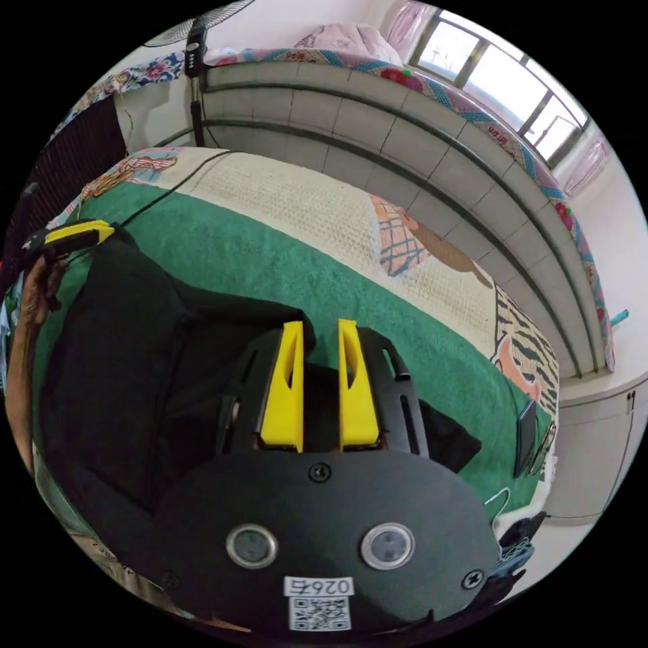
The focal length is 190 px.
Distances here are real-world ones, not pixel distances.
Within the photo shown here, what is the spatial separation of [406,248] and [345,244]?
0.12 metres

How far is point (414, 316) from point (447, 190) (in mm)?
749

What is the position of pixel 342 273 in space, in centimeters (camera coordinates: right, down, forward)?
(2.4, -7.3, 25.1)

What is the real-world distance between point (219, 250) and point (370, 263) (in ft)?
0.74

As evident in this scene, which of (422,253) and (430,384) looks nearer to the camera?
(430,384)

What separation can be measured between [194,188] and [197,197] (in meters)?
0.04

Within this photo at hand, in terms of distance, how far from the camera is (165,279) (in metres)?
0.18

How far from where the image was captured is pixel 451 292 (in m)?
0.30

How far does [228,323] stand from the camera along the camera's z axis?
7.70 inches

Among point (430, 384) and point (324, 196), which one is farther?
point (324, 196)

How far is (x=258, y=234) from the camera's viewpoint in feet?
0.80

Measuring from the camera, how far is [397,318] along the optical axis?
0.802ft

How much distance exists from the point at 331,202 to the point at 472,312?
0.34 meters

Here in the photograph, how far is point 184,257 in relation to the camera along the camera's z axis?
0.21 metres

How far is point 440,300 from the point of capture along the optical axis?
29.1 cm

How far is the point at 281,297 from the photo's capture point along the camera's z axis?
0.22m

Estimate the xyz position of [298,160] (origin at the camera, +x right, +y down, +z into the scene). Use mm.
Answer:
(-125, -778, 682)

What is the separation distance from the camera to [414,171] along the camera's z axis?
567 millimetres

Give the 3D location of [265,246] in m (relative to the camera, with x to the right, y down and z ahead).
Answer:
(-0.081, -0.111, 0.240)

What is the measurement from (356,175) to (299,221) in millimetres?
664
